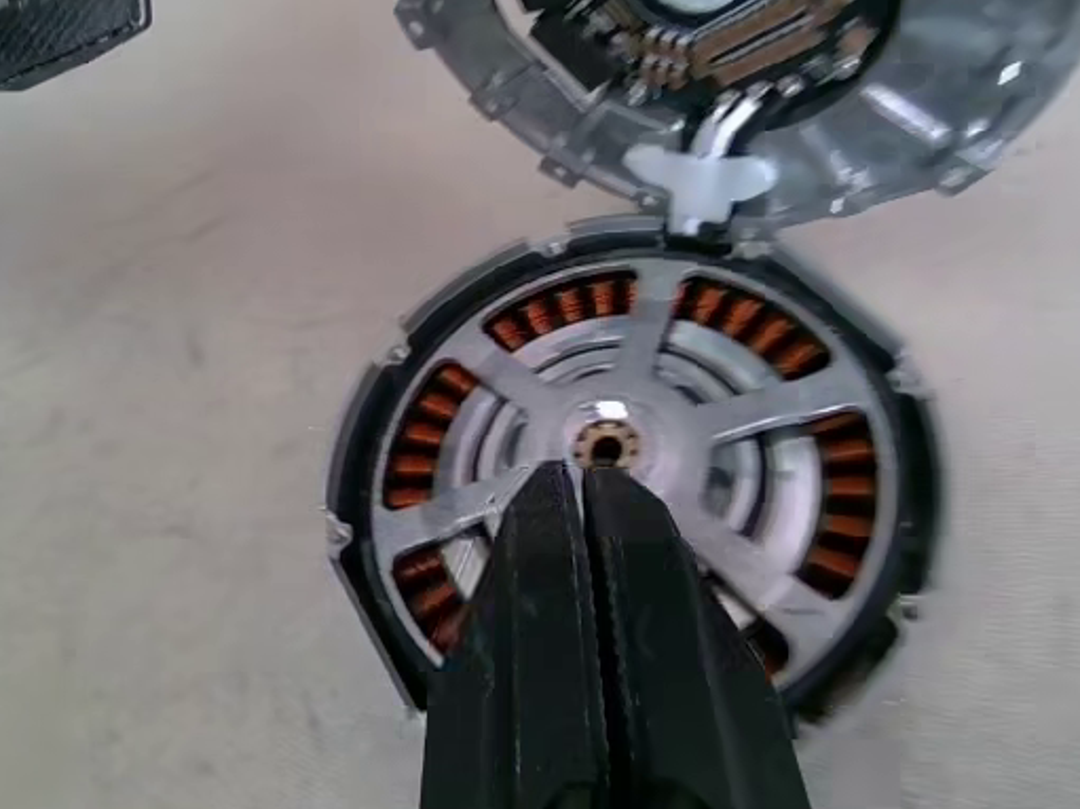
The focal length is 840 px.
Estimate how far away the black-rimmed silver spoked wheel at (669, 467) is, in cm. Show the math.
Real size ≈ 7.9 cm
Endpoints: (367, 444), (900, 486)
Size in the image = √((900 − 367)² + (486 − 444)²) = 535 px
Depth = focal length × real size ÷ size in the image = 840 × 7.9 ÷ 535 = 12.4 cm
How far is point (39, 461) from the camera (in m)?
0.191
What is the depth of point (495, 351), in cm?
13.9
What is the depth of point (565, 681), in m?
0.066
